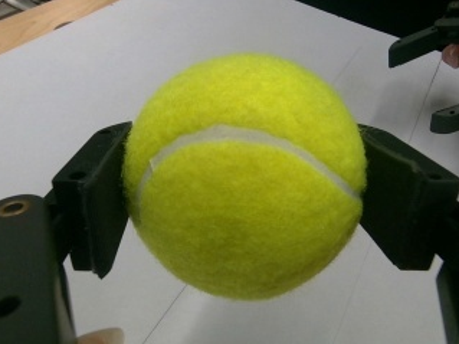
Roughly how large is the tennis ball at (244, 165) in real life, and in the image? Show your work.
True size ≈ 5.3 cm
Endpoints: (244, 55), (244, 298)
Size in pixels = 298 - 55 = 243 px
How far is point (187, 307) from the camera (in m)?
0.19
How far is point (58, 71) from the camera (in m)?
0.32
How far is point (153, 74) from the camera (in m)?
0.33
